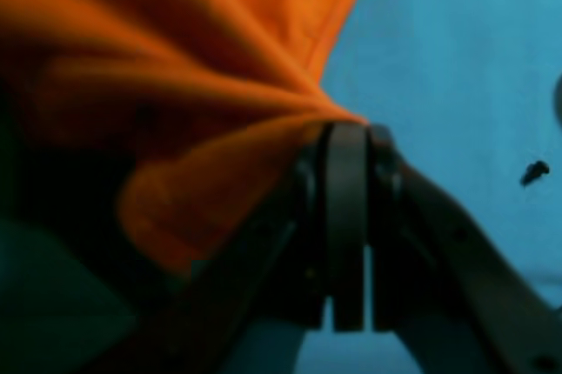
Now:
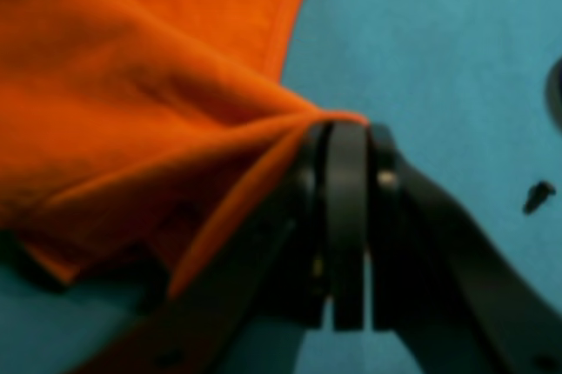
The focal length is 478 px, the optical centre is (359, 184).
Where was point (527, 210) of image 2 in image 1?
[524, 182]
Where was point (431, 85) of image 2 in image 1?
[466, 64]
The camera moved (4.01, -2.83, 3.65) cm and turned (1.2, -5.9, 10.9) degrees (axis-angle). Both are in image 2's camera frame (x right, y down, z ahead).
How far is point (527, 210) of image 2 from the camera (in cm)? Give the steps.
Match in image 1: (524, 182)
Lens distortion: small
Corrected for the turn = (524, 182) rotated by (-1.2, 5.9, -10.9) degrees = (578, 155)
Parallax in y = 155 - 210 = -55 px
Pixels from centre = 155 - 184 = -29 px
Depth = (focal length · move down - pixels from centre · move ahead) / parallax = (478 · (-2.83) - (-29) · 3.65) / (-55) = (-1352.74 - (-105.85)) / (-55) = -1246.89 / (-55) = 22.7 cm
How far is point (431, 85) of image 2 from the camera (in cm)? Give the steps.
Match in image 1: (466, 64)
Lens distortion: small
Corrected for the turn = (466, 64) rotated by (-1.2, 5.9, -10.9) degrees = (493, 48)
Parallax in x = 493 - 431 = 62 px
Pixels from centre = 493 - 359 = 134 px
Depth = (focal length · move right - pixels from centre · move ahead) / parallax = (478 · 4.01 - 134 · 3.65) / 62 = (1916.78 - 489.1) / 62 = 1427.68 / 62 = 23.0 cm
